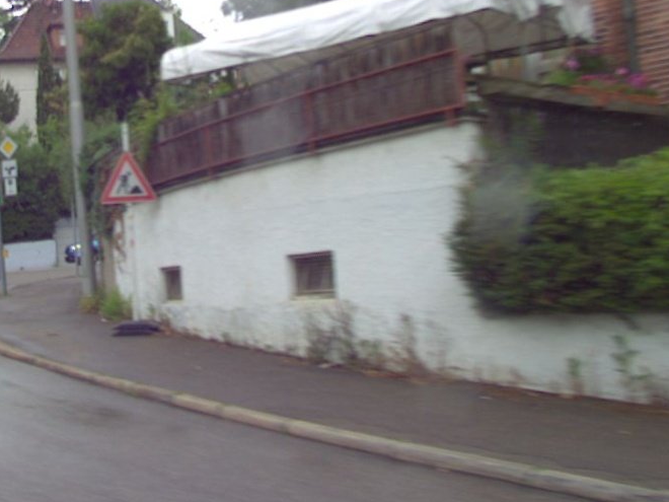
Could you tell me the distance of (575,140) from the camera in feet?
38.2

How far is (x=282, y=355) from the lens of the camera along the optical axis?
12.2 meters

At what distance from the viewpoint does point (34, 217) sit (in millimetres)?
48107

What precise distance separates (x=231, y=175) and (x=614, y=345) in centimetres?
501

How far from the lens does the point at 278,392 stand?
10.8 m

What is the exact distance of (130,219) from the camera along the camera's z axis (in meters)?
15.7

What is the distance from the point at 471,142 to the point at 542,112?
0.94 meters

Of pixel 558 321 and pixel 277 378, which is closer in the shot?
pixel 558 321

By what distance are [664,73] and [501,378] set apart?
5.79 meters

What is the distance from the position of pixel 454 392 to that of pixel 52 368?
5417mm

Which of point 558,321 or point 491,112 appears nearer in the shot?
point 558,321

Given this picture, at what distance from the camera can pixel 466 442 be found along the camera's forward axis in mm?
8556

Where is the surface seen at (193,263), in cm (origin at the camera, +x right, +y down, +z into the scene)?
(-190, 17, 1369)

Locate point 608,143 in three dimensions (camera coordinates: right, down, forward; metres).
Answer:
(2.89, -1.16, 12.40)

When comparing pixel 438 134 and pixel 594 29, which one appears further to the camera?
pixel 594 29

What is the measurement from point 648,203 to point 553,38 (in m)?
6.38

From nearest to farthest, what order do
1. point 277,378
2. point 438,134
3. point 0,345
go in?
point 438,134
point 277,378
point 0,345

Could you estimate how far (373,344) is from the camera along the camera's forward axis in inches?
437

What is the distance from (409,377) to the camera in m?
10.7

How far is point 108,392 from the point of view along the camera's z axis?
11091 mm

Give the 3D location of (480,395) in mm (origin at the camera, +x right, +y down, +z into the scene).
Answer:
(1302, 1316, 10243)

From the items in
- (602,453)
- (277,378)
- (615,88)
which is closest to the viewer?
(602,453)

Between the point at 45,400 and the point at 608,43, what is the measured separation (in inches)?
338
